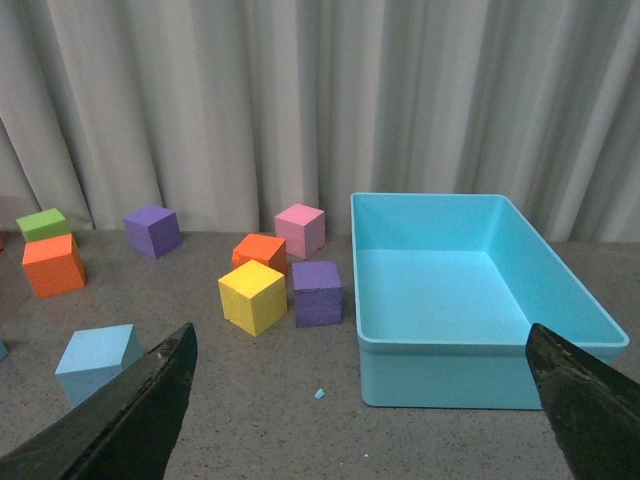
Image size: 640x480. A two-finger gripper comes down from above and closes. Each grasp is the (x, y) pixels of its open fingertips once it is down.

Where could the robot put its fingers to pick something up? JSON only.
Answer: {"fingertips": [[291, 280], [344, 289]]}

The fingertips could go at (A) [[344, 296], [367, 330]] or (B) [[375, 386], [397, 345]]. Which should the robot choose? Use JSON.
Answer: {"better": "B", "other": "slips"}

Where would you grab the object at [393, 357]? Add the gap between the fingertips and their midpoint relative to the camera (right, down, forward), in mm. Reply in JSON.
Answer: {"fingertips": [[330, 304], [381, 320]], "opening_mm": 58, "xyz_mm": [36, 71, 418]}

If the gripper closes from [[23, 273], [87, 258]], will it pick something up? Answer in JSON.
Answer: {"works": true}

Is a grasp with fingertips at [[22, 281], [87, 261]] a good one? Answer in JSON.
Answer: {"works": true}

